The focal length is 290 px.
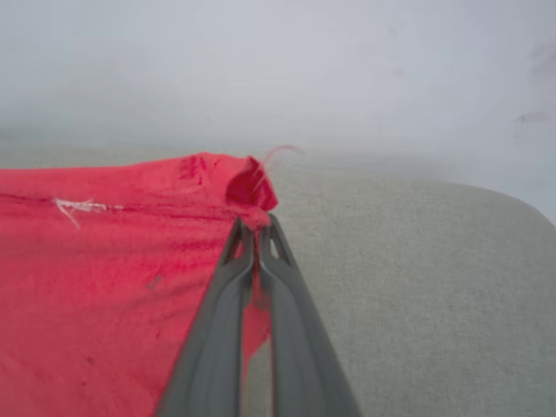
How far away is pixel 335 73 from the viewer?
1.294ft

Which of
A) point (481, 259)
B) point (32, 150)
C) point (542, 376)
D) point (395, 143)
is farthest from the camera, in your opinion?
point (395, 143)

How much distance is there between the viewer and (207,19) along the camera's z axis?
1.144 ft

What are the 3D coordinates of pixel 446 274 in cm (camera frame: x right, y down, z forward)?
(16.3, 6.3, 28.5)

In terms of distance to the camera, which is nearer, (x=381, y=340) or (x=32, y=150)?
(x=381, y=340)

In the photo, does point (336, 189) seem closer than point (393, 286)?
No

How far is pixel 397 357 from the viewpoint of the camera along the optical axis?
0.238 metres

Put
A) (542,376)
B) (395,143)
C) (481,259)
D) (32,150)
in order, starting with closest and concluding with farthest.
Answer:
1. (542,376)
2. (481,259)
3. (32,150)
4. (395,143)

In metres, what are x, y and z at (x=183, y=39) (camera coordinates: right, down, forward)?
(-0.128, -0.232, 0.370)

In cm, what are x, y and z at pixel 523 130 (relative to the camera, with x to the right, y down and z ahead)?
(36.5, -11.7, 43.6)

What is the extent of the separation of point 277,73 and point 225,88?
0.280 ft

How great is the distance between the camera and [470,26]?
1.095ft

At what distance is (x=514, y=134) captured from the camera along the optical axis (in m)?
0.444

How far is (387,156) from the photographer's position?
1.654ft

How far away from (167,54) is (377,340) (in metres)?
0.436

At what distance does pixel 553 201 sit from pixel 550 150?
14.5 cm

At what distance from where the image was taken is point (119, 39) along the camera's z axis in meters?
0.373

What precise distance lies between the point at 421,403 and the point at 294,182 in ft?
0.784

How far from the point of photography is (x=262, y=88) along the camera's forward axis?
421 mm

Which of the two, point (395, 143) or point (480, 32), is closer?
point (480, 32)

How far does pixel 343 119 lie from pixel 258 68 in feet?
0.505

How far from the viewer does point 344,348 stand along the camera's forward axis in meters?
0.237
